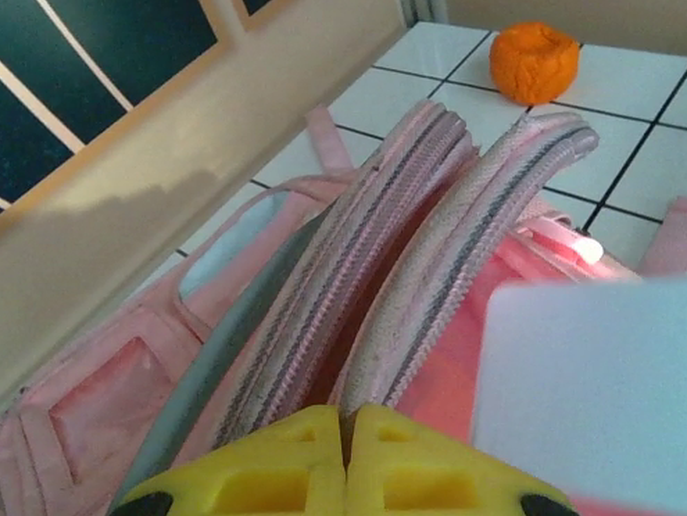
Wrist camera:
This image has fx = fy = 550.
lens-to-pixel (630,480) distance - 6 in.
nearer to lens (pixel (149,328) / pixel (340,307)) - Pixel (340,307).
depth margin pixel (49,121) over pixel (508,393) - 10 in.
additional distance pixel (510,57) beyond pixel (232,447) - 16 in.
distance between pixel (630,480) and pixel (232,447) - 5 in.
